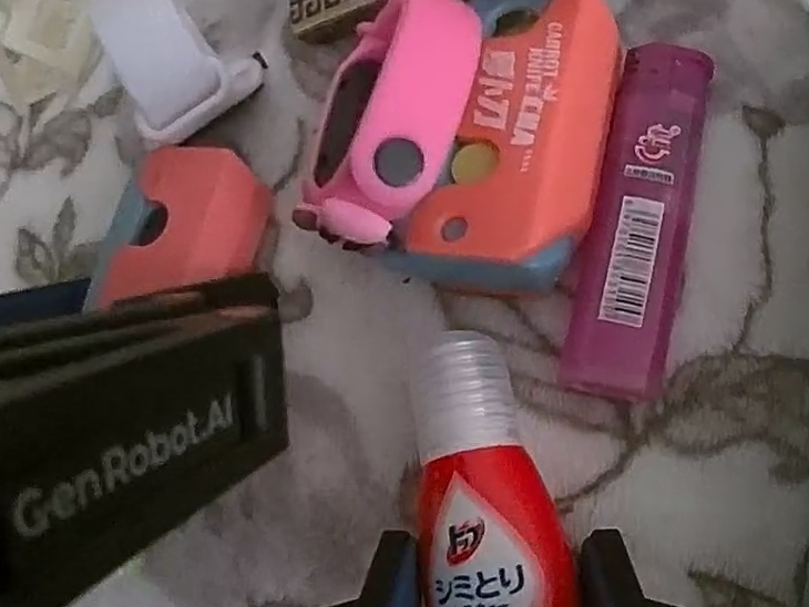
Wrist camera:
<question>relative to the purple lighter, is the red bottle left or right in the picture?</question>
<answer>Left</answer>
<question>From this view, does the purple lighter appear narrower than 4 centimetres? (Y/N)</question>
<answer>Y</answer>
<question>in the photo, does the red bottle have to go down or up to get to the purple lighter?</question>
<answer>Up</answer>
